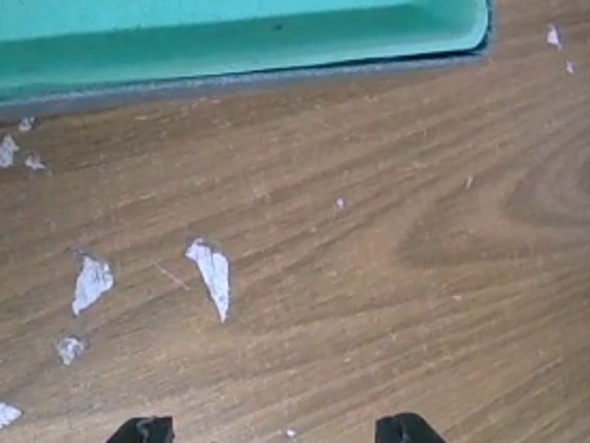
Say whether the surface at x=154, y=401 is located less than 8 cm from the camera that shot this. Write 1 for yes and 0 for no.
0
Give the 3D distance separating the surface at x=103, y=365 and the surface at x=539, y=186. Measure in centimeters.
Going straight from the surface at x=103, y=365 to the surface at x=539, y=186 covers 12.1 cm.
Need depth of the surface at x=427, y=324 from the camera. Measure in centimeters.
Relative to the camera, the surface at x=427, y=324 sits at a depth of 18.8 cm.
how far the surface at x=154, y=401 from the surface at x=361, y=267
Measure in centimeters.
The Euclidean distance from the surface at x=154, y=401 to the surface at x=361, y=267 measures 5.2 cm.
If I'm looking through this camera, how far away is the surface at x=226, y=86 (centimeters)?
The distance from the camera to the surface at x=226, y=86 is 13.7 cm.
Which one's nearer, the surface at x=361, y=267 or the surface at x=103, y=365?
Comparing how far the surface at x=361, y=267 and the surface at x=103, y=365 are from the camera, the nearer is the surface at x=103, y=365.
